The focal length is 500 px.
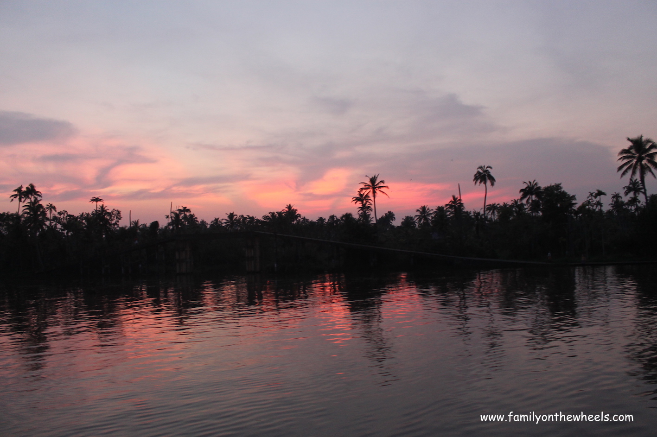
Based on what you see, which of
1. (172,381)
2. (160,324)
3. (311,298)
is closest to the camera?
(172,381)

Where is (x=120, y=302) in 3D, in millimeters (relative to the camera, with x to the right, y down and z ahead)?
(-20690, 8359, 49625)

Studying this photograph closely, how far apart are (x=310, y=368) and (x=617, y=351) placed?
36.7 ft

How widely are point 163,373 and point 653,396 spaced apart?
15.2 metres

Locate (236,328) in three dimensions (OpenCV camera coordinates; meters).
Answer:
(-5.15, 6.18, 27.92)

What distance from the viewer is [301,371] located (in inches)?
674

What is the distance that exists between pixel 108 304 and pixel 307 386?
3898 cm

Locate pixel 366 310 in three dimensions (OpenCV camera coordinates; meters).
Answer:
(2.65, 6.31, 34.25)

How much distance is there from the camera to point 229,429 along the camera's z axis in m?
11.8

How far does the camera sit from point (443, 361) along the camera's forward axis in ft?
57.8

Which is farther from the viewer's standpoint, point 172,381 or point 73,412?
point 172,381

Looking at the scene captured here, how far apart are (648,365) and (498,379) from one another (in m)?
5.14

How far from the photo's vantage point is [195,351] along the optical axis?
2155 centimetres

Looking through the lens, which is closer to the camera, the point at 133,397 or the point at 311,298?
the point at 133,397

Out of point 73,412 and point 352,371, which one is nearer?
point 73,412

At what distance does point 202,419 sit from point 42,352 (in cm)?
1468

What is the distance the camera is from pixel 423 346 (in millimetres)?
20516

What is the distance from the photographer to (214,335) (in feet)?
84.3

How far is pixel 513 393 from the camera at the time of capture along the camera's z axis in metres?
13.7

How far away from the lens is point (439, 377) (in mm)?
15570

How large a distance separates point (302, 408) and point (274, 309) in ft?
79.9

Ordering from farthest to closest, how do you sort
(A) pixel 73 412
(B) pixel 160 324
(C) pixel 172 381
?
1. (B) pixel 160 324
2. (C) pixel 172 381
3. (A) pixel 73 412

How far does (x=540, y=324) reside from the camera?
80.9 feet
